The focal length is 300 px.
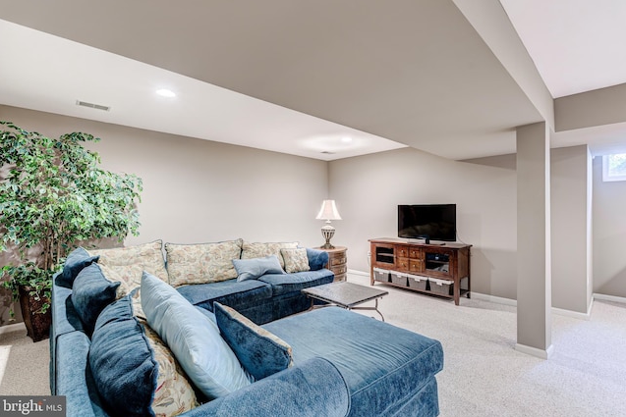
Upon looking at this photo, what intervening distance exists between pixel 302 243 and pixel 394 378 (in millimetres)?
4292

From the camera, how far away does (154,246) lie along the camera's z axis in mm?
3469

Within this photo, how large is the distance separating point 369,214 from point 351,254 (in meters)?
0.92

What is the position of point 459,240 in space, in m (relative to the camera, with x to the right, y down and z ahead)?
(2.22, 0.49, 4.50)

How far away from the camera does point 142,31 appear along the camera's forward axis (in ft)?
4.14

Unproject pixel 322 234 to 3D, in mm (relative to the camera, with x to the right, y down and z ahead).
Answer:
(188, 509, 5680)

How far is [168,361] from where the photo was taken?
1.01 meters

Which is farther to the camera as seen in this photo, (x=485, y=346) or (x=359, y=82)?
(x=485, y=346)

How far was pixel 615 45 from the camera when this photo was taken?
2.03 meters

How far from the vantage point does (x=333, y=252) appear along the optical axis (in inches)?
192

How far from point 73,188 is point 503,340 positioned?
4.61 meters

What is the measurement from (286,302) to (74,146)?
286 centimetres

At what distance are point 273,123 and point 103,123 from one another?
6.67 feet

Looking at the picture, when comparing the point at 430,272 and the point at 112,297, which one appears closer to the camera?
the point at 112,297

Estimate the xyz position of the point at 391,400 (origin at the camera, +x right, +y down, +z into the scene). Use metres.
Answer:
(0.39, 0.96, 1.48)

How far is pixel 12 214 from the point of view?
8.91 ft

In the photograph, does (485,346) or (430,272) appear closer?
(485,346)

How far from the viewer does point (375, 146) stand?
16.4 feet

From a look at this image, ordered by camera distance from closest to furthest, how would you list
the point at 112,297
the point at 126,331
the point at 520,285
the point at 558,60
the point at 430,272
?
the point at 126,331 < the point at 112,297 < the point at 558,60 < the point at 520,285 < the point at 430,272

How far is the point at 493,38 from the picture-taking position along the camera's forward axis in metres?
1.46

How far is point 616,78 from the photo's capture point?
8.12 ft

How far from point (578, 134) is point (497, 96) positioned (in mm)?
1745

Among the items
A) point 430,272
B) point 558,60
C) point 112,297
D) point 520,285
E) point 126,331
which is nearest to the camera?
point 126,331
